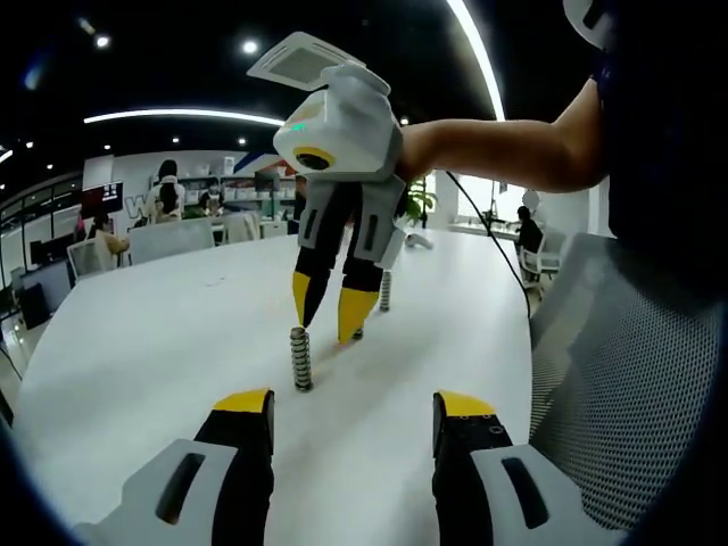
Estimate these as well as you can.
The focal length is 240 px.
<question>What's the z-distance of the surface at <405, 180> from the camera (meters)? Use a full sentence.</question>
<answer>The surface at <405, 180> has a depth from the camera of 0.183 m.</answer>
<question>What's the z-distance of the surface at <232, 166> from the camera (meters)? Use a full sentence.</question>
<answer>The surface at <232, 166> has a depth from the camera of 3.964 m.</answer>
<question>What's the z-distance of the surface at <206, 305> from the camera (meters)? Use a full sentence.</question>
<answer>The surface at <206, 305> has a depth from the camera of 0.355 m.</answer>
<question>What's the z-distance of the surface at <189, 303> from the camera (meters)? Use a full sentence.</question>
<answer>The surface at <189, 303> has a depth from the camera of 0.360 m.</answer>
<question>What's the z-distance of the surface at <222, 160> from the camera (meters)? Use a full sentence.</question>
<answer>The surface at <222, 160> has a depth from the camera of 3.825 m.</answer>
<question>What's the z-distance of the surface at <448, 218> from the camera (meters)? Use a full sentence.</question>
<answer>The surface at <448, 218> has a depth from the camera of 4.394 m.</answer>
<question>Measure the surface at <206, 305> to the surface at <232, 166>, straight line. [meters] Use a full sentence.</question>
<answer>The surface at <232, 166> lies at a distance from the surface at <206, 305> of about 4.916 m.</answer>
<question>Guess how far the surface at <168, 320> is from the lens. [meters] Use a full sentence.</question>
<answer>The z-distance from the camera to the surface at <168, 320> is 0.288 m.</answer>
